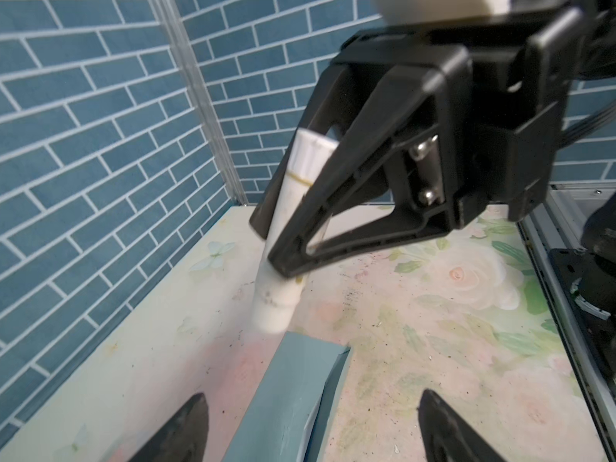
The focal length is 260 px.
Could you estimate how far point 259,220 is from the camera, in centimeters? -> 12.6
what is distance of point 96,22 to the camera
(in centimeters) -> 50.2
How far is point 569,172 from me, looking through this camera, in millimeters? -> 537
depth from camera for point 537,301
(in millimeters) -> 360
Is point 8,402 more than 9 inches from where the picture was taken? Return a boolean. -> True
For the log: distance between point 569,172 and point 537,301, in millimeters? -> 343
